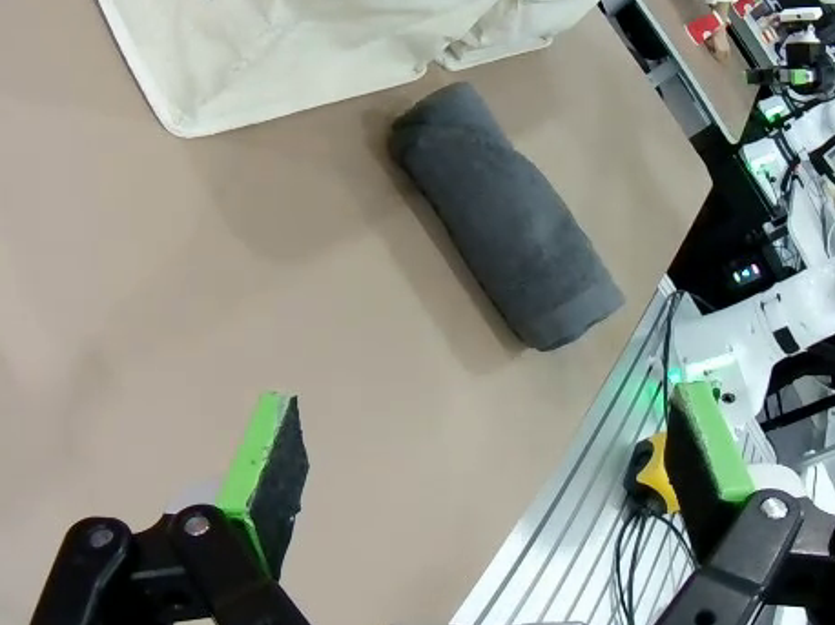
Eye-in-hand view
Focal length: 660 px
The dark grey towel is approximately 8 centimetres in width.
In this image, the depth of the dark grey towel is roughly 47 centimetres.
